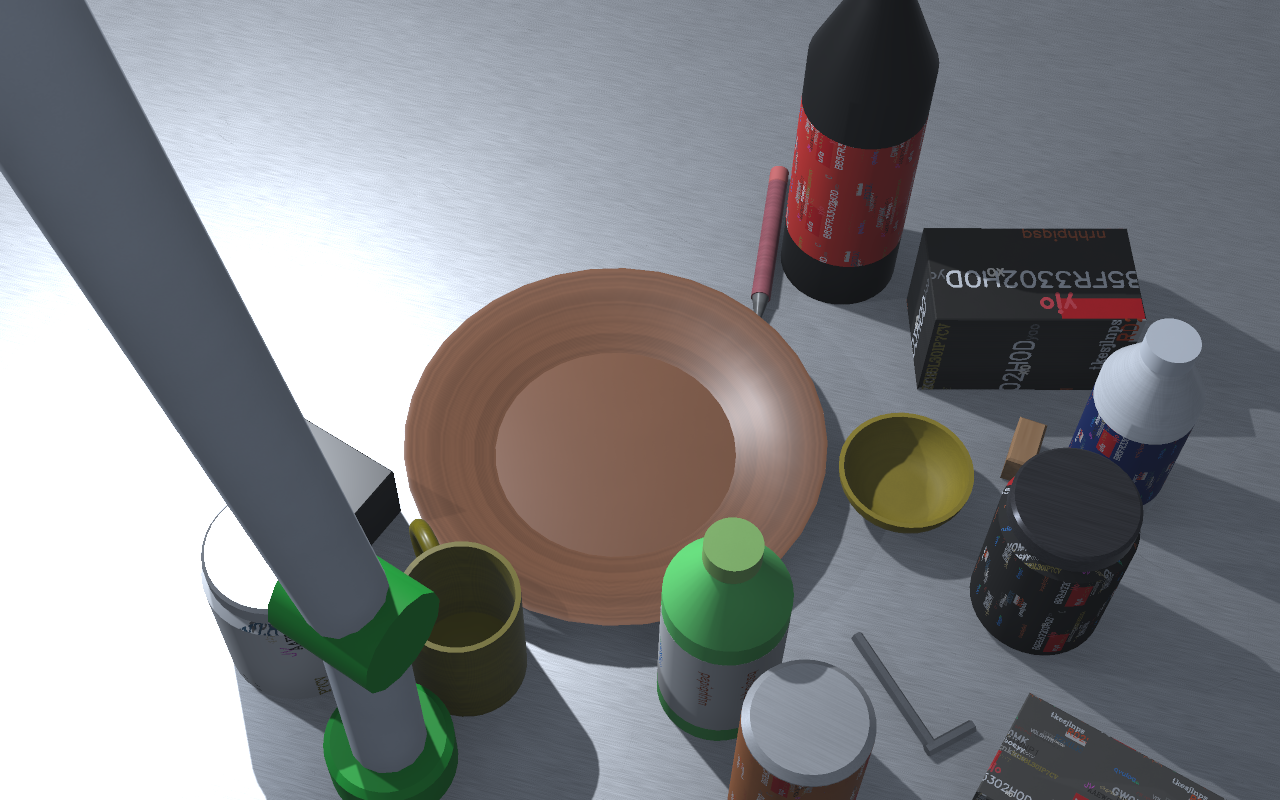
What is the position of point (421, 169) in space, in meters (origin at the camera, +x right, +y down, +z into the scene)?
(-0.151, -0.159, 1.185)

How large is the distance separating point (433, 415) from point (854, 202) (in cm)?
28.7

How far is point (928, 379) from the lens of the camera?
1078 mm

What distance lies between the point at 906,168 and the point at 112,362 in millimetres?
511

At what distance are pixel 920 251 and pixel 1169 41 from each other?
1.092 feet

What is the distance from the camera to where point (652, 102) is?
48.15 inches

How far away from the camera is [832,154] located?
1.013 meters

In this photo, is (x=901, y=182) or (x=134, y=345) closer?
(x=134, y=345)

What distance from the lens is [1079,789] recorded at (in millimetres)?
869

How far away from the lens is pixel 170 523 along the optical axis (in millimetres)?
1026

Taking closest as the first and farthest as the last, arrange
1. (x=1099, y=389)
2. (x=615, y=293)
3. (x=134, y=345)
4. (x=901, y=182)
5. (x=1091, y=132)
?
(x=134, y=345)
(x=1099, y=389)
(x=901, y=182)
(x=615, y=293)
(x=1091, y=132)

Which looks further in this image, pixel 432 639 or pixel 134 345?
pixel 432 639

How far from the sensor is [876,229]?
106.5 cm

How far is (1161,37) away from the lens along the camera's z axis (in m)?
1.267

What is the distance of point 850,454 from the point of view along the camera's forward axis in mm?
1037

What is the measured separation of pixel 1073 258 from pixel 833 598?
0.847ft

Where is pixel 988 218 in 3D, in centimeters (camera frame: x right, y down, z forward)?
(23.7, -12.3, 116.8)
